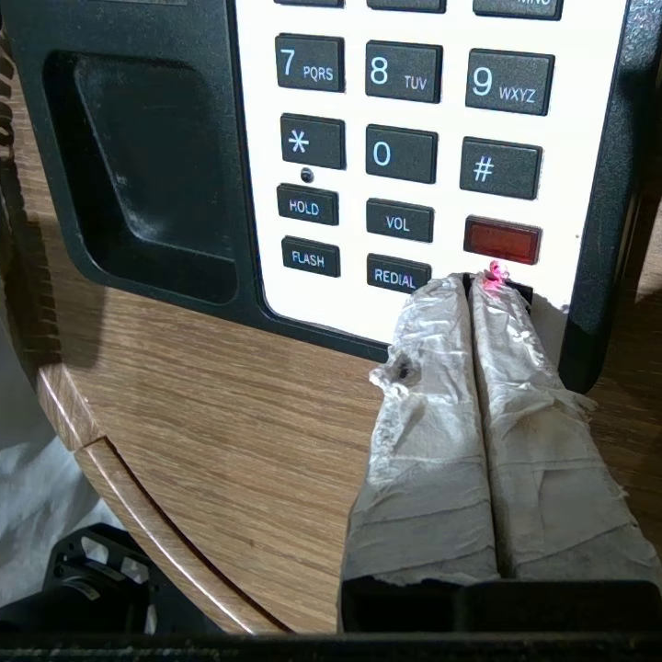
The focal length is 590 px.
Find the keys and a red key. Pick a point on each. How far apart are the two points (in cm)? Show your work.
Keys: pixel (398, 156), depth ≈ 11.7 cm
Red key: pixel (502, 241), depth ≈ 11.7 cm
Difference in the image plane ≈ 2.6 cm
Depth difference = 11.7 - 11.7 = 0.0 cm
Total distance = sqrt(difference in the image plane^2 + depth difference^2) = sqrt(2.6^2 + 0.0^2) = 2.6 cm
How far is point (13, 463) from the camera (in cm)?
58.9
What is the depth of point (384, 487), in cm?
8.5
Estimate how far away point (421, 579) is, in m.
0.072
